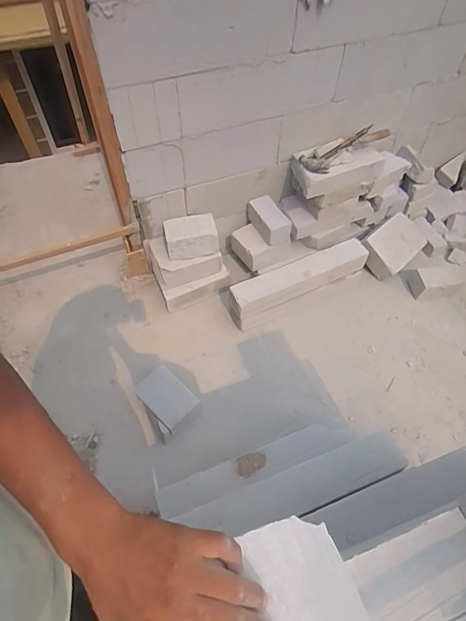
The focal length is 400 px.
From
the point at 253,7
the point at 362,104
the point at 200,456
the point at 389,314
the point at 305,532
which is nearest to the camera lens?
the point at 305,532

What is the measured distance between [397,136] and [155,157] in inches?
43.14

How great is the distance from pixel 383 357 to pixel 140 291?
1046 mm

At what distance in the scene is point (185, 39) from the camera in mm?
1114

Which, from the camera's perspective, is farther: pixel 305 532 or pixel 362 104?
pixel 362 104

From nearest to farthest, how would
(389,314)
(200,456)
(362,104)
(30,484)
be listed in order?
(30,484), (200,456), (362,104), (389,314)

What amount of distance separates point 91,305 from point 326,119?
3.894 feet

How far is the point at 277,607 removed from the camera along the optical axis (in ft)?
1.116

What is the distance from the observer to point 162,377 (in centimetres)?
135.8

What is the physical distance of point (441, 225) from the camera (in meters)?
1.882

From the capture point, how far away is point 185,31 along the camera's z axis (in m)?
1.092

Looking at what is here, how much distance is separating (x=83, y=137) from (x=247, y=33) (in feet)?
4.822

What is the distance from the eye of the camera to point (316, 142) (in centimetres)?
160.9

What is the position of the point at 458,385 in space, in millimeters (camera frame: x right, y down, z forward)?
(856, 283, 1508)

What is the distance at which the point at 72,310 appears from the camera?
64.62 inches

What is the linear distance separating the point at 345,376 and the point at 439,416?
35.3 cm

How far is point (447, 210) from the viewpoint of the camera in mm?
1912

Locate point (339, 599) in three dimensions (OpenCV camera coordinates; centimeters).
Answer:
(10.6, 28.8, 39.6)

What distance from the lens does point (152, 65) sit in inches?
45.84

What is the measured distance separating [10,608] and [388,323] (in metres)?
1.614

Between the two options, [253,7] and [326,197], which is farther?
[326,197]

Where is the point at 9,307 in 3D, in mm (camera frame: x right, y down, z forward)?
(-962, -12, 1710)

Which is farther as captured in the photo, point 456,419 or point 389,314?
point 389,314
